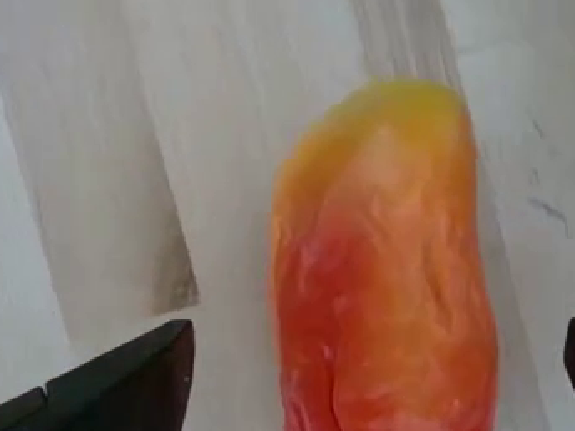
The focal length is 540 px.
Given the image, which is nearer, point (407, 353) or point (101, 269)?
point (407, 353)

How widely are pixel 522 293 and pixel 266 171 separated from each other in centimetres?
8.4

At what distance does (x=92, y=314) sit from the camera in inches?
6.89

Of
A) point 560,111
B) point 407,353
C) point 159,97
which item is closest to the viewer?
point 407,353

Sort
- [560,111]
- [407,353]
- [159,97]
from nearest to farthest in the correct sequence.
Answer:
[407,353], [560,111], [159,97]

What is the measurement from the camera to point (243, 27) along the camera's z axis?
167mm

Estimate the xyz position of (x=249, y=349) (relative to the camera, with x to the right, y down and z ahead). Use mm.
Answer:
(-11, 42, 166)

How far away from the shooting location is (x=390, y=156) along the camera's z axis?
11.5 cm

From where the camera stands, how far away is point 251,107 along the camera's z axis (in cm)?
16.7

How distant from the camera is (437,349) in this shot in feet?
0.361

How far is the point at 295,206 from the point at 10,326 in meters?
0.114

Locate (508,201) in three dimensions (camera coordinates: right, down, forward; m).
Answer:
(0.065, -0.004, 0.153)

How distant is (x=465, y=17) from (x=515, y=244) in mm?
68

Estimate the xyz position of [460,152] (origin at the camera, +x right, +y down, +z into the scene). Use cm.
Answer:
(3.9, -1.4, 12.0)

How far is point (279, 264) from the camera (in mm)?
125

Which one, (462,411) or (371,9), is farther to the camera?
(371,9)

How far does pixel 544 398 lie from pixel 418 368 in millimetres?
67

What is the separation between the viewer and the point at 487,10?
6.09 inches

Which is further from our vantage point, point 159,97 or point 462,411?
point 159,97

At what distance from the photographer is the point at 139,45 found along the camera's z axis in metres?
0.173

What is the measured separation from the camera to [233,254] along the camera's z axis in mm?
167

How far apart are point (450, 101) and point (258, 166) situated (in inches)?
2.52

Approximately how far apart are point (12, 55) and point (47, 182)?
42 millimetres
